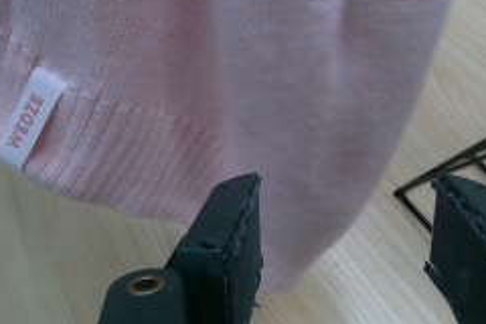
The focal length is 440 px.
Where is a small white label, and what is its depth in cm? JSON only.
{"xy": [45, 86], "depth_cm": 15.5}
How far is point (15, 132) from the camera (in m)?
0.159
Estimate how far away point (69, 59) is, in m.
0.152
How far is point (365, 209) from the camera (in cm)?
28.5
